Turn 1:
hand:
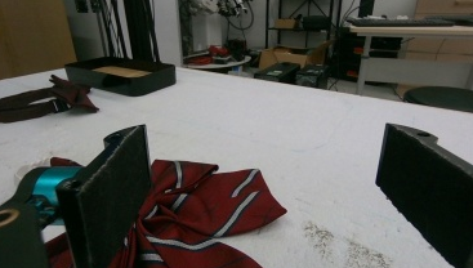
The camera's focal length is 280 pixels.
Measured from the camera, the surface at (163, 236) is 16.7 centimetres away.
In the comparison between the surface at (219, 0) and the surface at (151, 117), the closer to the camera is the surface at (151, 117).
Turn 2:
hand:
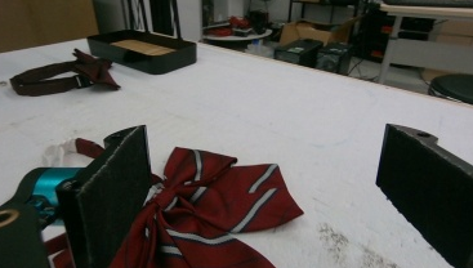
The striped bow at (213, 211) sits 18.7 centimetres from the camera.
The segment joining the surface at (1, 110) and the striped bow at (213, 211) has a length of 29.9 centimetres.
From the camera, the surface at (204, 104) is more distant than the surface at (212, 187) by 13.1 centimetres.
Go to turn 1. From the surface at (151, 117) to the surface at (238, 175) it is 17.6 centimetres.
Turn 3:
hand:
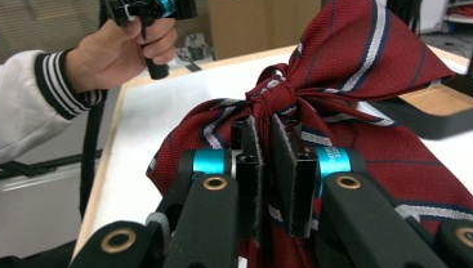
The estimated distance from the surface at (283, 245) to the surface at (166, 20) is 28.1 centimetres.
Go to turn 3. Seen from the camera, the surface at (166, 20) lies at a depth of 30.0 centimetres.
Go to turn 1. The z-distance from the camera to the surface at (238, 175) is 21.9 centimetres.
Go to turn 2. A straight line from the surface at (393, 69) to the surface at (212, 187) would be 270.5 centimetres long.
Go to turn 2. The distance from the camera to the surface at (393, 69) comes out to 244.3 centimetres.
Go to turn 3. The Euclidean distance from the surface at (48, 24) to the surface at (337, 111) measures 202.6 centimetres.
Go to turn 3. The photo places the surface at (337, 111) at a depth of 9.8 centimetres.
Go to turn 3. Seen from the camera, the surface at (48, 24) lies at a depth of 163.2 centimetres.
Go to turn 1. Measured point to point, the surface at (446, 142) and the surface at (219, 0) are 297.0 centimetres apart.
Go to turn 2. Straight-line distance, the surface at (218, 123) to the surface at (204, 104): 4.7 centimetres.
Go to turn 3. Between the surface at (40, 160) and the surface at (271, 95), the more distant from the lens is the surface at (40, 160).
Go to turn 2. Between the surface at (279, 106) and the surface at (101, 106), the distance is 21.3 centimetres.
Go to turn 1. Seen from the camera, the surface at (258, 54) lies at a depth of 318.2 centimetres.
